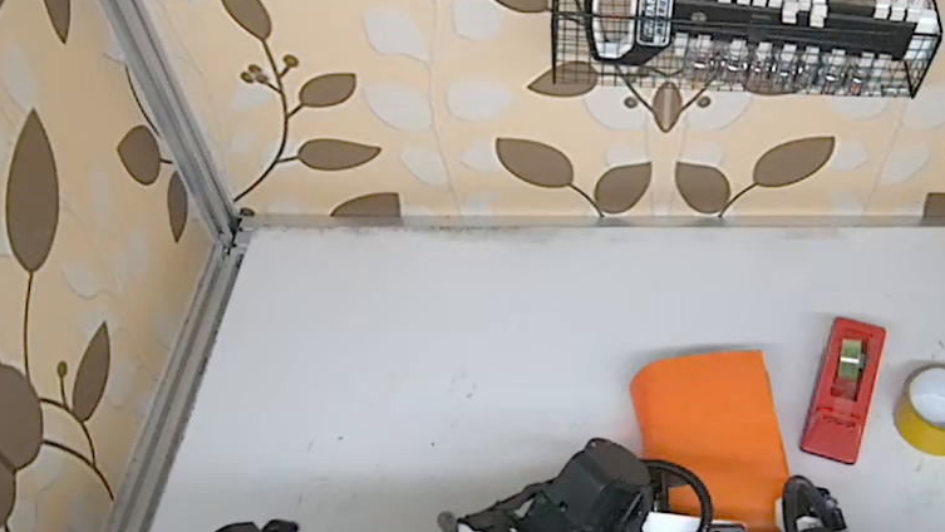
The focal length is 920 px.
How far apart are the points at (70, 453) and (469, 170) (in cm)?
55.9
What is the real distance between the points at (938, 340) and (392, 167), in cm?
71.4
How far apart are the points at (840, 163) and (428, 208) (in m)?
0.547
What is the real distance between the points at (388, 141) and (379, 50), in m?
0.135
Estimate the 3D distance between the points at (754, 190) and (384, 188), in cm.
49.0
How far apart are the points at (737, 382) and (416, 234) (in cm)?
48.9
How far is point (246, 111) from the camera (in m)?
1.133
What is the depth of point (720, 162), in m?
1.194
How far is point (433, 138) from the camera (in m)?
1.157
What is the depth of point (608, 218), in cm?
126.8
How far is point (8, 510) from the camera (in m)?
0.849
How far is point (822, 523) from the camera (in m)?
0.807
